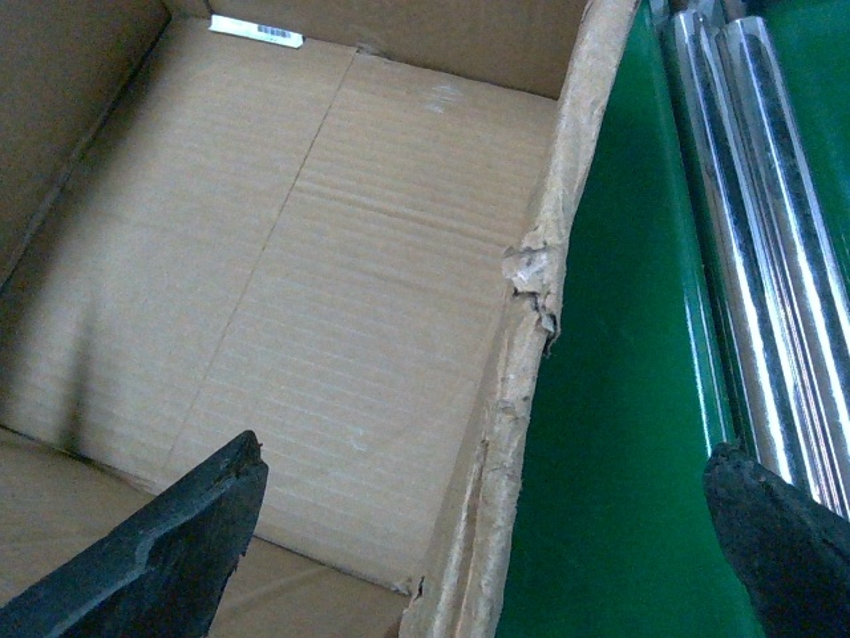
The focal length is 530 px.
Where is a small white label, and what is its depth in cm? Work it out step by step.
Location: (255, 33)
Endpoints: (210, 22), (303, 41)
Size in pixels = √((303 - 210)² + (41 - 22)²) = 95 px
True size ≈ 6.8 cm
Distance from the camera = focal length × true size / size in pixels = 530 × 6.8 / 95 = 37.9 cm
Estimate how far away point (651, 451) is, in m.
0.282
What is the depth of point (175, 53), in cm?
36.1
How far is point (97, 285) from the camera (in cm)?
30.9
